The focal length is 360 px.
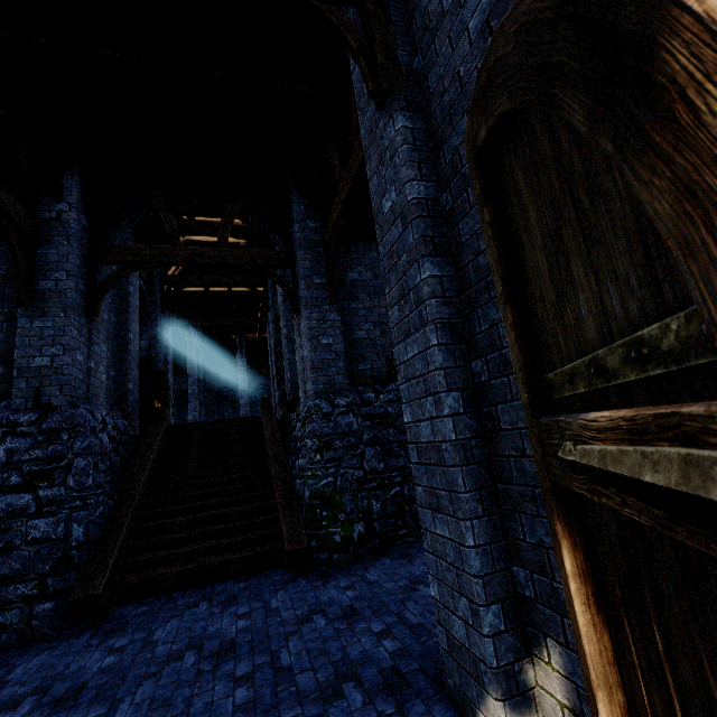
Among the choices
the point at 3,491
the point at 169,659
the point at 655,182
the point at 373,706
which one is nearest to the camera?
the point at 655,182

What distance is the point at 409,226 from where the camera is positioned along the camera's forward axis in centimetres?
317

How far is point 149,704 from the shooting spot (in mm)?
3381

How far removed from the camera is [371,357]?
8695 millimetres

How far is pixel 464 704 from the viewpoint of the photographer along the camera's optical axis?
2740mm

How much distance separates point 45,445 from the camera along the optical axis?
6.01 meters

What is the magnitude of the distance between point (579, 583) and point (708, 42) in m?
1.47

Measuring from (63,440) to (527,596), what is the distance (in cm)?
723

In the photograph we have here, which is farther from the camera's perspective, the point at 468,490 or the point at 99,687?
the point at 99,687

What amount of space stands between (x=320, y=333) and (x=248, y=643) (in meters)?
5.58

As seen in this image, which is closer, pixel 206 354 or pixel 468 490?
pixel 468 490

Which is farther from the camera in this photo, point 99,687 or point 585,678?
point 99,687

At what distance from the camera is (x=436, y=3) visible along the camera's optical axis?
309cm

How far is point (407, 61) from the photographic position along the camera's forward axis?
3.52 metres

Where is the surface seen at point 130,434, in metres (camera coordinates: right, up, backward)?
(-5.84, -1.94, -9.18)

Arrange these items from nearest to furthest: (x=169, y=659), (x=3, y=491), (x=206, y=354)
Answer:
(x=169, y=659), (x=3, y=491), (x=206, y=354)

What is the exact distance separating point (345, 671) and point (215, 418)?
93.6ft

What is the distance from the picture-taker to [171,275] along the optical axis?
1545 centimetres

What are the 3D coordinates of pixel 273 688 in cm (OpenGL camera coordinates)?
(-79, -310, -337)

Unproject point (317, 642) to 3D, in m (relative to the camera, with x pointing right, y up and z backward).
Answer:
(-0.46, -3.20, -4.04)

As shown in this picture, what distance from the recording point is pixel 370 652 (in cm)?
373

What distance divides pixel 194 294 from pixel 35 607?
14.0m

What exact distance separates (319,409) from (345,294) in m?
3.02
